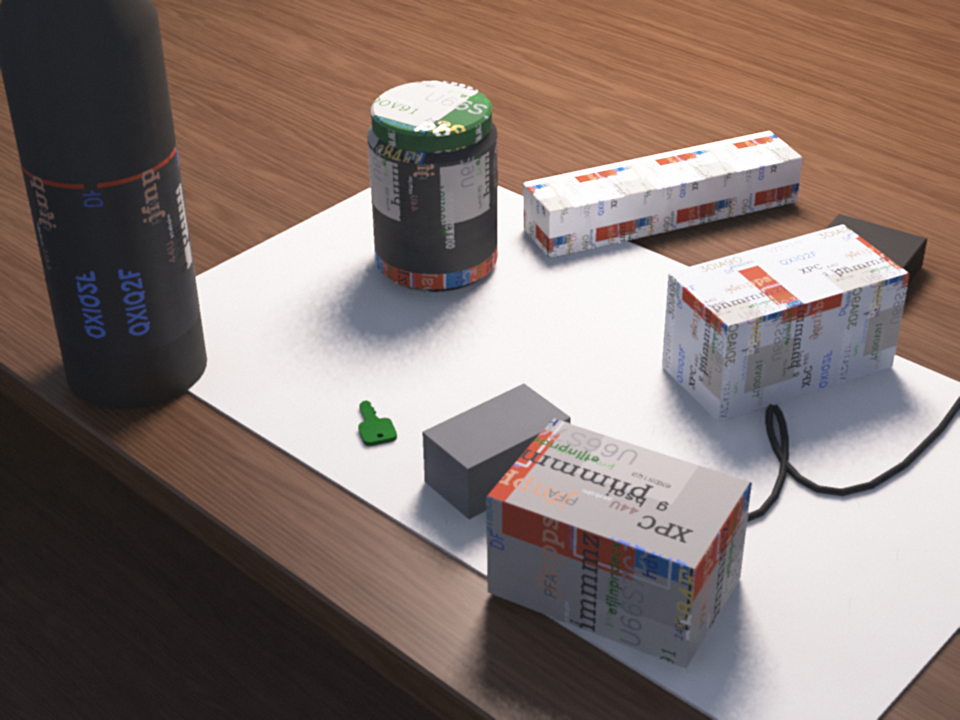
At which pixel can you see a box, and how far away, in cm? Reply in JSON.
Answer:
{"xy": [782, 321], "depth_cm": 87.4}

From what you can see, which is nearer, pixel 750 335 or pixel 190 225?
pixel 750 335

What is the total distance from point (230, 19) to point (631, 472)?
0.82m

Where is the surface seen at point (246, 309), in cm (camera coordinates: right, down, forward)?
(-15.6, -3.4, 100.4)

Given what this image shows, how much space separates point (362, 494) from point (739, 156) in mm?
418

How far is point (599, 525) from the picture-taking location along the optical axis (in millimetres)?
724

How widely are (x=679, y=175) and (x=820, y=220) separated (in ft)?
0.37

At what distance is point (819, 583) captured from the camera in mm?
784

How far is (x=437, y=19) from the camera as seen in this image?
140.7 centimetres

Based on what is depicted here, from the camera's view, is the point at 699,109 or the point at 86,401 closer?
the point at 86,401

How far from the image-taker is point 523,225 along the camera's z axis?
1.08 meters

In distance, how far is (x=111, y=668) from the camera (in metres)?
1.93

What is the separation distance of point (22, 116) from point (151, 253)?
105mm

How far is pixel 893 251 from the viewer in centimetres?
101.2

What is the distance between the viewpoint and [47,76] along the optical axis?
789mm

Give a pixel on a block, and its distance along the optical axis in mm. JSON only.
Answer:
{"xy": [483, 445], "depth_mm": 824}

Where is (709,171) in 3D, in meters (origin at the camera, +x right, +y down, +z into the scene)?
(0.164, -0.135, 1.073)

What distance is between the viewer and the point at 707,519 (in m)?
0.73

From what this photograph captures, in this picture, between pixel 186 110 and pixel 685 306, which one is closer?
pixel 685 306
